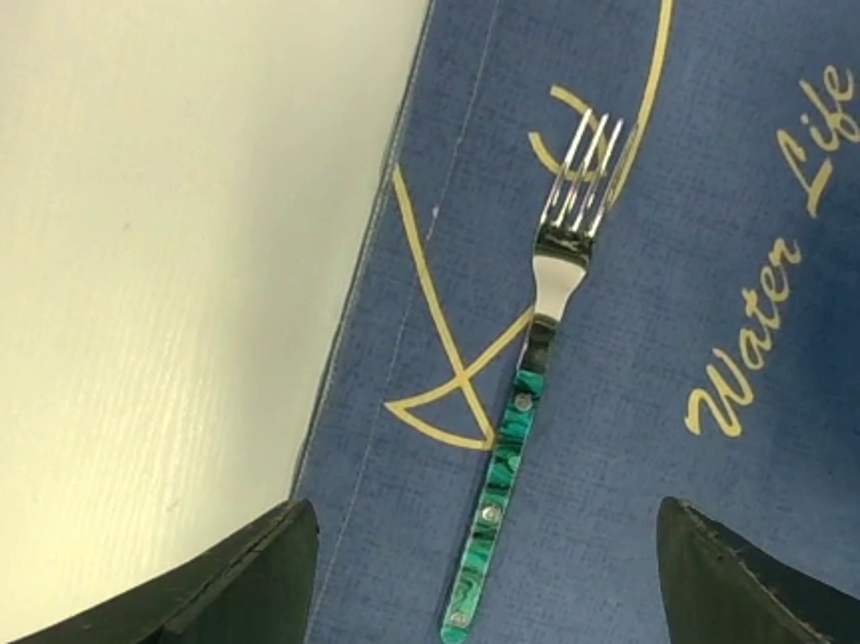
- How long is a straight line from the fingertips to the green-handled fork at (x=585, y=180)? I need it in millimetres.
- approximately 193 millimetres
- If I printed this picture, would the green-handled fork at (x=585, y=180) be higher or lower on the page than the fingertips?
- higher
